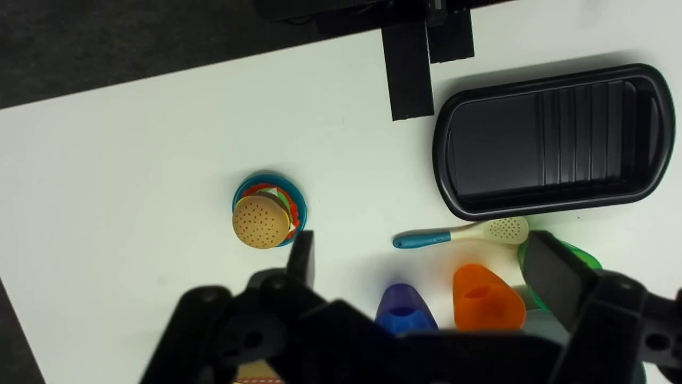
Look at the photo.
From where the picture was taken, the spot at (153, 172) is about 520 millimetres away.
From where the picture was taken, the orange cup at pixel (485, 306) is about 433 millimetres away.
From where the picture was taken, the teal handle at pixel (427, 238) is about 504 millimetres away.
From where the picture was taken, the teal bowl at pixel (300, 199) is about 501 millimetres away.
From where the picture was taken, the black loaf pan at pixel (495, 144) is about 468 millimetres away.
From where the picture was taken, the spot at (467, 328) is about 431 millimetres away.
The range from the camera to the toy hamburger at pixel (261, 222) is 458 millimetres.
